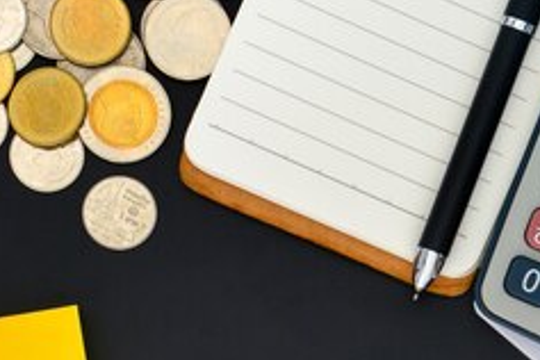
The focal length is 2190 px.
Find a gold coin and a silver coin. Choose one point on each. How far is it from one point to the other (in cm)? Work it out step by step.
Gold coin: at (126, 115), depth ≈ 58.0 cm
Silver coin: at (185, 35), depth ≈ 58.1 cm
Offset in the image plane ≈ 2.6 cm
Depth offset = 58.1 - 58.0 = 0.1 cm
Total distance = √(offset in the image plane² + depth offset²) = √(2.6² + 0.1²) = 2.6 cm
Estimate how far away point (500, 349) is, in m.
0.58
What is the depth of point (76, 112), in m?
0.58
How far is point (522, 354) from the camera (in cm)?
58.4
